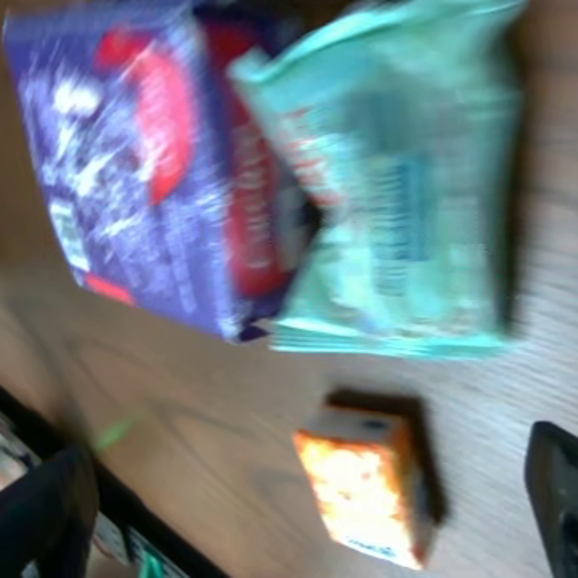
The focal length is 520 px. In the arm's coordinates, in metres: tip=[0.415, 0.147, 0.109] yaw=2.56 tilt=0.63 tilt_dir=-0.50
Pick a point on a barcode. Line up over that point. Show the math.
Barcode: at (61, 211)
Going straight down, the gripper lands at: (476, 284)
Error right in the image ≈ -0.174 m
Error up in the image ≈ -0.002 m
Image right, in the arm's axes = (cos(yaw), sin(yaw)) = (cos(2.56), sin(2.56)) = (-0.836, 0.549)
Image up, in the arm's axes = (-sin(yaw), cos(yaw)) = (-0.549, -0.836)
Move = error right × image right + error up × image up = -0.174 × (-0.836, 0.549) + (-0.002) × (-0.549, -0.836) = (0.147, -0.094) m
New position = tip + move = (0.415, 0.147) + (0.147, -0.094) = (0.562, 0.053) m
Distance to move = √(0.147² + (-0.094)²) = 0.174 m
Lined up before moving (within 0.02 m)? 0.174 ≥ 0.02, so no
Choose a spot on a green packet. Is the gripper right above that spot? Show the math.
Green packet: at (382, 101)
Going straight down, the gripper lands at: (476, 284)
Error right in the image ≈ -0.028 m
Error up in the image ≈ 0.055 m
Image right, in the arm's axes = (cos(yaw), sin(yaw)) = (cos(2.56), sin(2.56)) = (-0.836, 0.549)
Image up, in the arm's axes = (-sin(yaw), cos(yaw)) = (-0.549, -0.836)
Move = error right × image right + error up × image up = -0.028 × (-0.836, 0.549) + 0.055 × (-0.549, -0.836) = (-0.007, -0.061) m
New position = tip + move = (0.415, 0.147) + (-0.007, -0.061) = (0.408, 0.086) m
Distance to move = √((-0.007)² + (-0.061)²) = 0.061 m
Lined up (within 0.02 m)? 0.061 ≥ 0.02, so no
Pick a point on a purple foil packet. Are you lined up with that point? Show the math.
Purple foil packet: at (175, 199)
Going straight down, the gripper lands at: (476, 284)
Error right in the image ≈ -0.098 m
Error up in the image ≈ 0.017 m
Image right, in the arm's axes = (cos(yaw), sin(yaw)) = (cos(2.56), sin(2.56)) = (-0.836, 0.549)
Image up, in the arm's axes = (-sin(yaw), cos(yaw)) = (-0.549, -0.836)
Move = error right × image right + error up × image up = -0.098 × (-0.836, 0.549) + 0.017 × (-0.549, -0.836) = (0.073, -0.068) m
New position = tip + move = (0.415, 0.147) + (0.073, -0.068) = (0.488, 0.079) m
Distance to move = √(0.073² + (-0.068)²) = 0.100 m
Lined up (within 0.02 m)? 0.100 ≥ 0.02, so no
